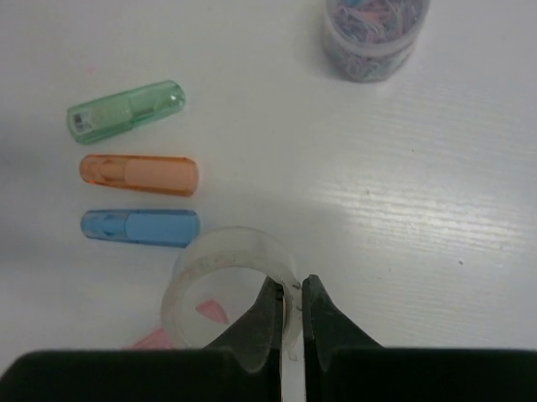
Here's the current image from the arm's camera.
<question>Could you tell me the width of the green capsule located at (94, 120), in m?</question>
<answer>0.025 metres</answer>
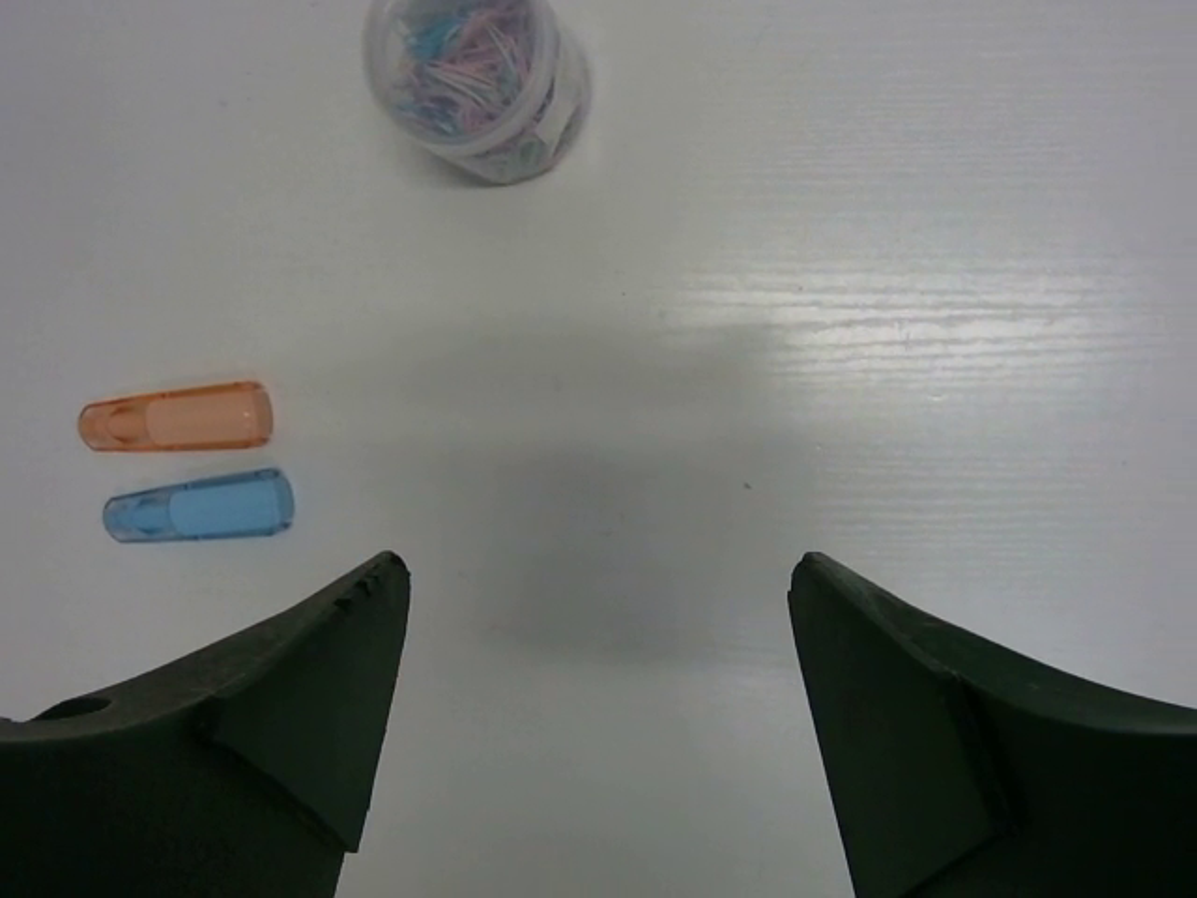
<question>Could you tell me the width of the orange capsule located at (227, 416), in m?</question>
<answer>0.023 metres</answer>
